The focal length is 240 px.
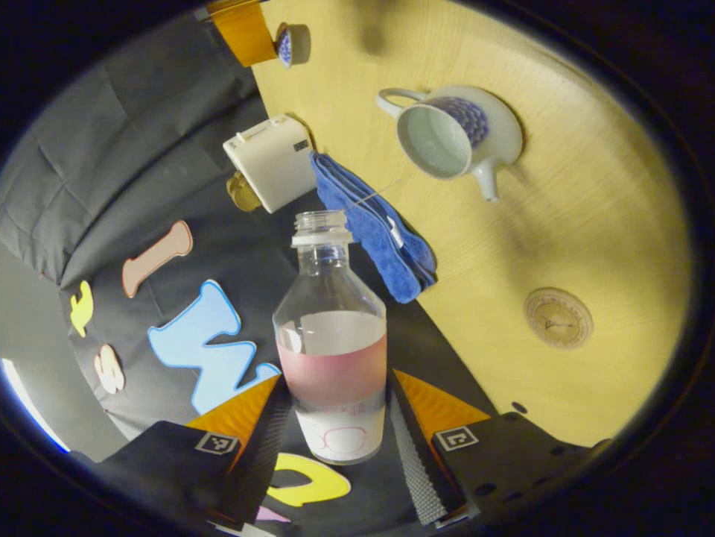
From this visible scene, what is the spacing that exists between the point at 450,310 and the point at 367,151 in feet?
1.210

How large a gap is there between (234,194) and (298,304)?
0.464 m

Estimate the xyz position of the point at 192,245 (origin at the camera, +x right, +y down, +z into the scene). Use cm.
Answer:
(-43.2, -7.1, 51.5)

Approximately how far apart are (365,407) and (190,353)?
0.562m

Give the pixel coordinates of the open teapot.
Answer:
(449, 137)

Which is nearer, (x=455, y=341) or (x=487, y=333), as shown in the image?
(x=487, y=333)

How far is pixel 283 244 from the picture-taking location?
52.5 centimetres

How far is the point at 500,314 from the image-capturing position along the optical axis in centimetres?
31.4

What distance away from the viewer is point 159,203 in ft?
1.593

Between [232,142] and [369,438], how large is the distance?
53.0 centimetres

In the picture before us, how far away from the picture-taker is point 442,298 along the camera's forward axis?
17.87 inches

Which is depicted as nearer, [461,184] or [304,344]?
[304,344]

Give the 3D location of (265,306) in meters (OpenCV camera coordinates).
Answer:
(-0.203, 0.096, 0.494)

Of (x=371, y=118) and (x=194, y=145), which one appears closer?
(x=371, y=118)

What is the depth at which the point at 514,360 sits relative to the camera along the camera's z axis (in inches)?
13.35

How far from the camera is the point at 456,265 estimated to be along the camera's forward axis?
0.350m

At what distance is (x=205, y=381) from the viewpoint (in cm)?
43.6

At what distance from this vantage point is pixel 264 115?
0.434 metres
